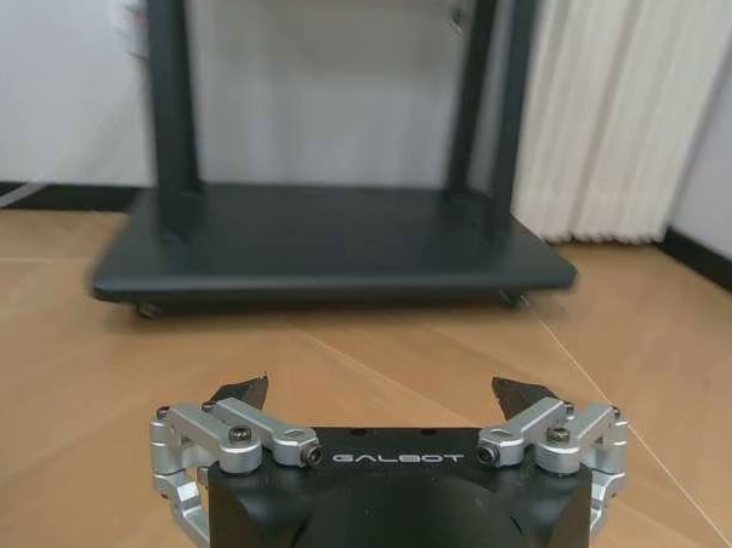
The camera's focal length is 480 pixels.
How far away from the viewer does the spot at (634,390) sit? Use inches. Approximately 23.3 inches.
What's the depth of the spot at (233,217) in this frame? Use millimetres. That's 740 millimetres.
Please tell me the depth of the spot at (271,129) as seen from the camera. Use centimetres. Approximately 95.8 centimetres.
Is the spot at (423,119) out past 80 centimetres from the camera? yes
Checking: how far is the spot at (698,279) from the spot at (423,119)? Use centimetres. 61.8 centimetres or so.
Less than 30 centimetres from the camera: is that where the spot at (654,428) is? no
